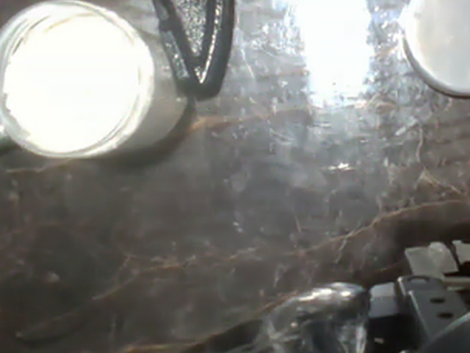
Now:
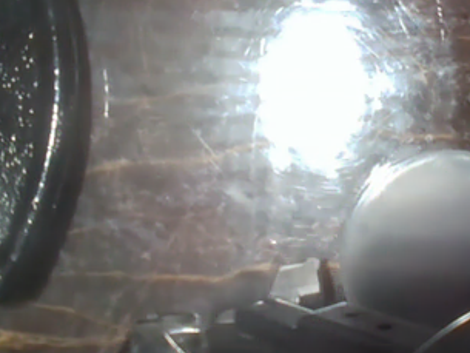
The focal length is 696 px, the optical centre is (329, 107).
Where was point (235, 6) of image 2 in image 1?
out of view
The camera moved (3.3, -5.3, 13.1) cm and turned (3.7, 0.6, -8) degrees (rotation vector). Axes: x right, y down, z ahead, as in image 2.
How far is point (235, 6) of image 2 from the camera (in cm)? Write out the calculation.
Match in image 1: out of view, so can't triangulate
Estimated depth: about 23.0 cm
